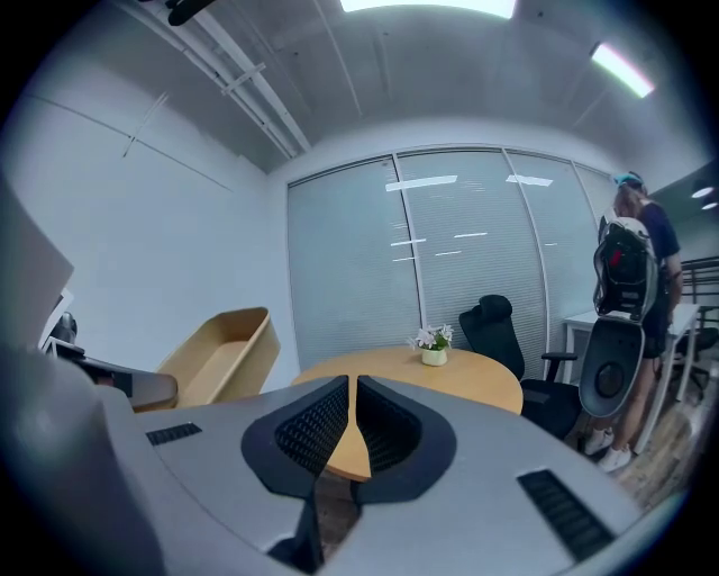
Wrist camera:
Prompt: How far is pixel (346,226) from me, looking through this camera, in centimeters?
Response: 88.9 cm

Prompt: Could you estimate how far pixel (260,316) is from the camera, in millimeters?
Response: 180 mm

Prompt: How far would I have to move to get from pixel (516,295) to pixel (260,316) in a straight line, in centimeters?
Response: 101.3 cm

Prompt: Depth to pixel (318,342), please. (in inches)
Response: 35.7 in

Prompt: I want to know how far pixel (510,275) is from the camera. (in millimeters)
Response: 677 mm

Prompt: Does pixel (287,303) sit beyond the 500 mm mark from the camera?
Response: Yep

